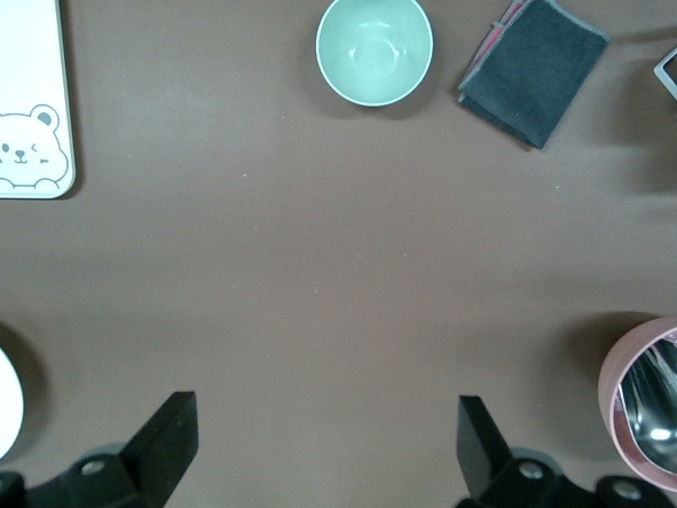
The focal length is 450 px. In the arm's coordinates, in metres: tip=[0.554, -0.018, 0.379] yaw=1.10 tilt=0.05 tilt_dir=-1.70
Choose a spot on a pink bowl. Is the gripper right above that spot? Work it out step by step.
Pink bowl: at (634, 344)
Spot straight below the gripper: (362, 251)
Error right in the image ≈ 0.292 m
Error up in the image ≈ -0.091 m
Image right, in the arm's axes = (cos(yaw), sin(yaw)) = (cos(1.10), sin(1.10)) = (0.454, 0.891)
Image up, in the arm's axes = (-sin(yaw), cos(yaw)) = (-0.891, 0.454)
Move = error right * image right + error up * image up = 0.292 * (0.454, 0.891) + (-0.091) * (-0.891, 0.454) = (0.214, 0.219) m
Goal = tip + move = (0.554, -0.018) + (0.214, 0.219) = (0.768, 0.201) m
Length of the move = sqrt(0.214^2 + 0.219^2) = 0.306 m
Lined up (within 0.02 m)? 0.306 >= 0.02, so no
